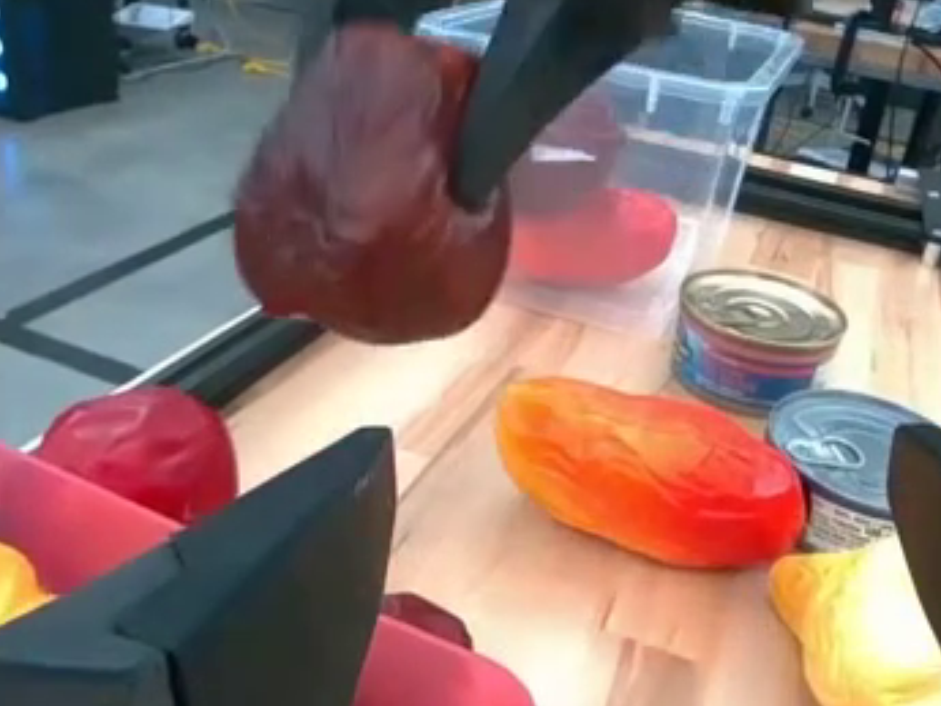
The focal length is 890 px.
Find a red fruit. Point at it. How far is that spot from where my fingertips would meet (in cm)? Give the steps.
Where the fingertips would meet: at (660, 448), depth ≈ 11.0 cm
Red fruit: at (364, 257), depth ≈ 21.2 cm
Forward = object depth - fingertip depth = 21.2 - 11.0 = 10.2 cm
Right of the fingertips ≈ -6.2 cm
Down from the fingertips ≈ -2.8 cm
Straight-line distance = sqrt(forward^2 + right^2 + down^2) = sqrt(10.2^2 + (-6.2)^2 + (-2.8)^2) = 12.3 cm
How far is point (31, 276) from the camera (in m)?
2.160
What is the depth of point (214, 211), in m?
2.686
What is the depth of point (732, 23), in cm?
61.5
